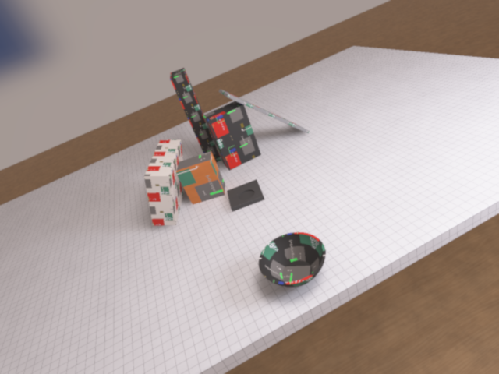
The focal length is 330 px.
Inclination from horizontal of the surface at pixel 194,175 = 90°
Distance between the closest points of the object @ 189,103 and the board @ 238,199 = 173mm
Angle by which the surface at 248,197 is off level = 5°
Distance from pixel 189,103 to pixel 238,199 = 280mm
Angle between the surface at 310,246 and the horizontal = 57°
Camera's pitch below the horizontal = 32°
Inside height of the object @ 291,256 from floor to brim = 34mm
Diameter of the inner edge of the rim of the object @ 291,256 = 90mm
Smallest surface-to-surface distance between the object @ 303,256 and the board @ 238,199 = 168mm
